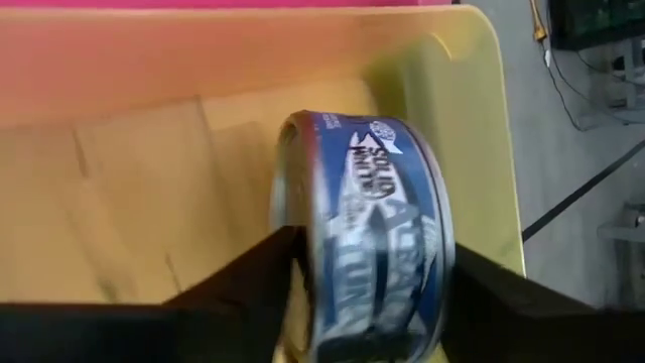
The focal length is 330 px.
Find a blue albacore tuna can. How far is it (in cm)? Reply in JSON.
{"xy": [359, 188], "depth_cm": 7.5}
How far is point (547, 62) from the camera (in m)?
2.135
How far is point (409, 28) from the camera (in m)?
0.122
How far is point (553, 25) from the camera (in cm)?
220.6
